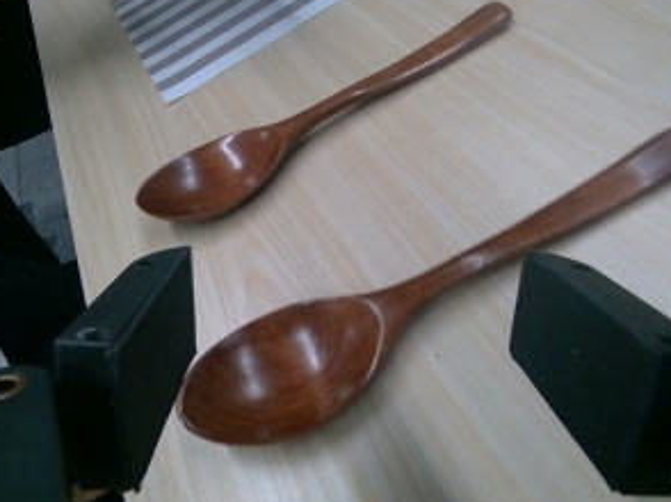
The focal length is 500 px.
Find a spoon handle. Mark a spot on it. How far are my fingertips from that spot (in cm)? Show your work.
Where the fingertips would meet: pixel (344, 270), depth: about 11.2 cm
Spoon handle: pixel (489, 19), depth: about 22.0 cm
Forward = object depth - fingertip depth = 22.0 - 11.2 = 10.8 cm
Right of the fingertips: about 7.3 cm
Down from the fingertips: about -10.6 cm
Straight-line distance = sqrt(forward^2 + right^2 + down^2) = sqrt(10.8^2 + 7.3^2 + (-10.6)^2) = 16.8 cm
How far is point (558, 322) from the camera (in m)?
0.086
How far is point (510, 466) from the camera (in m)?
0.130
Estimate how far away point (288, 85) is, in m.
0.251
